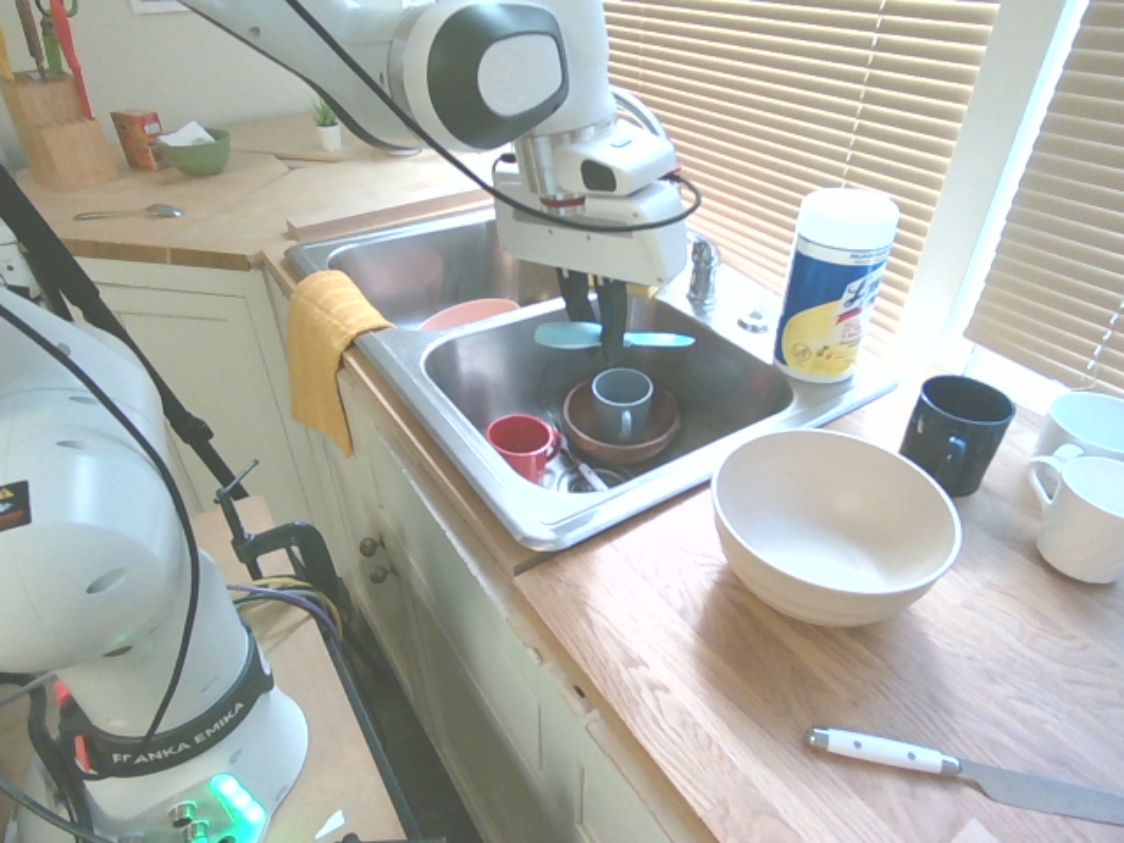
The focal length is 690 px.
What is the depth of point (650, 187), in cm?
52.3
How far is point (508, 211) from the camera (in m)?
0.639
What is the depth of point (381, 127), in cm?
49.8
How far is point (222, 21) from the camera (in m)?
0.424
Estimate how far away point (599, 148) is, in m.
0.534
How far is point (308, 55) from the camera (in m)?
0.466
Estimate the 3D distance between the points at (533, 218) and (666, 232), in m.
0.143
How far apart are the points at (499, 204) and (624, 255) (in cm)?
14.9
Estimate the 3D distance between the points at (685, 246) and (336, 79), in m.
0.288
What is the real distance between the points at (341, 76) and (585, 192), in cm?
19.3
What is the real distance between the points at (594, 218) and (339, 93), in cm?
21.0
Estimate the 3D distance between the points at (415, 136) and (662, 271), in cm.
21.0
